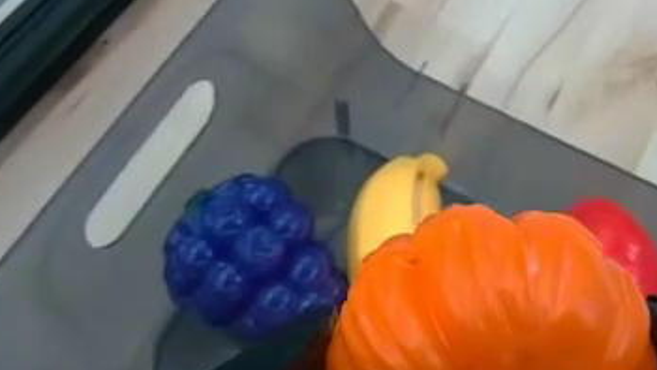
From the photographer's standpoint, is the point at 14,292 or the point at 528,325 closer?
the point at 528,325

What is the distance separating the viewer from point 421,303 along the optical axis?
0.080 m

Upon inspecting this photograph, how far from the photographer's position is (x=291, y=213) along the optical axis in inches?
7.51

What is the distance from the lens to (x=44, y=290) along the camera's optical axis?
164 millimetres

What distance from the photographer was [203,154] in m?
0.200

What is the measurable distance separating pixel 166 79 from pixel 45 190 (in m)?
0.106

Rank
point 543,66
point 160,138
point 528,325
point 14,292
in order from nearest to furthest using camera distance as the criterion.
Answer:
point 528,325 → point 14,292 → point 160,138 → point 543,66

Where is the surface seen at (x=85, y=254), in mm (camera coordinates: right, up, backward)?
(-64, -19, -174)

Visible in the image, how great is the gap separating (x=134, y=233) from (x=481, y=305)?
134mm

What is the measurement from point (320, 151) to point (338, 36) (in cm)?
5.9

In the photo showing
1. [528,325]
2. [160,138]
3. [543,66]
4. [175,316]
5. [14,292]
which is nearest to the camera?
[528,325]

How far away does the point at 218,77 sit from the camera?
19.3 centimetres

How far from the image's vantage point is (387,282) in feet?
0.278

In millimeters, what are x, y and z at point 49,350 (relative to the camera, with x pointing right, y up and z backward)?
(-69, -42, -163)

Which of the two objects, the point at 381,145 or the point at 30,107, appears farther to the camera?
the point at 30,107

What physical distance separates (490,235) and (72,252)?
0.125 metres

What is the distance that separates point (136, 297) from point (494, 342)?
15.0cm

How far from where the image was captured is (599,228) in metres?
0.174

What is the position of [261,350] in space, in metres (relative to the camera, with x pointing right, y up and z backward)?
(-0.009, -0.024, -0.088)

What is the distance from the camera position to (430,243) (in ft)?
0.282

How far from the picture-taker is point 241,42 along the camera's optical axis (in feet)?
0.628

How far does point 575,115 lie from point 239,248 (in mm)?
156

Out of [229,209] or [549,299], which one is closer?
[549,299]
